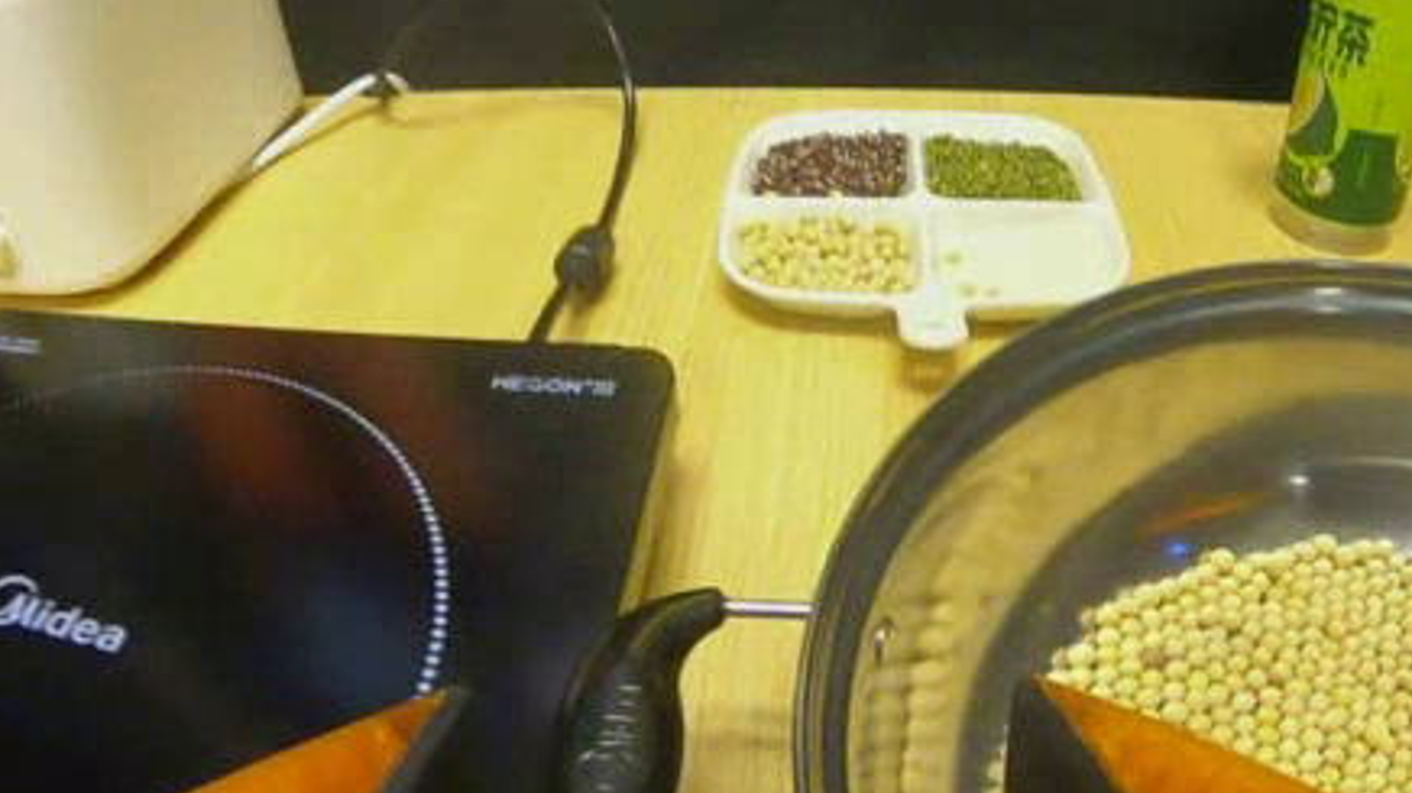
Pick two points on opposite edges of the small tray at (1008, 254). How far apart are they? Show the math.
Real size: about 14.9 cm
Edges: (717, 229), (1122, 229)
Size in pixels = 1122 - 717 = 405 px
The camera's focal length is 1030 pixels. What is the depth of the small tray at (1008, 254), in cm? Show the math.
Depth = focal length * real size / size in pixels = 1030 * 14.9 / 405 = 37.9 cm
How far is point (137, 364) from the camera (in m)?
0.263
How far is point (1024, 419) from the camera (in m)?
0.211
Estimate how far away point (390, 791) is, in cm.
10.9
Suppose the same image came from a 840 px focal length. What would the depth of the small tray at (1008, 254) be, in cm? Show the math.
Depth = focal length * real size / size in pixels = 840 * 14.9 / 405 = 30.9 cm
